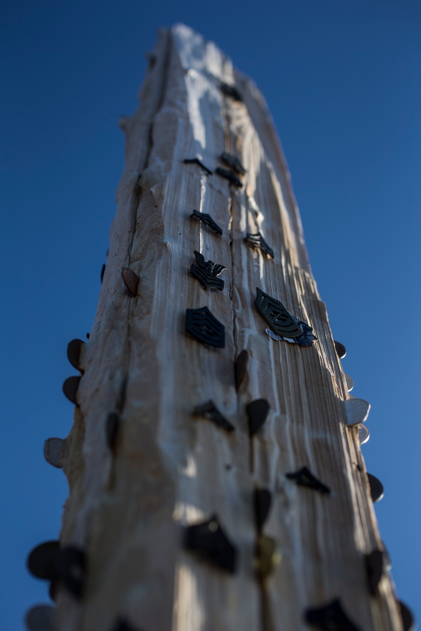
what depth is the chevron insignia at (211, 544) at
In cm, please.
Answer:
35.8 centimetres
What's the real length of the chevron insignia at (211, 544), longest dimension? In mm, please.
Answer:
26 millimetres
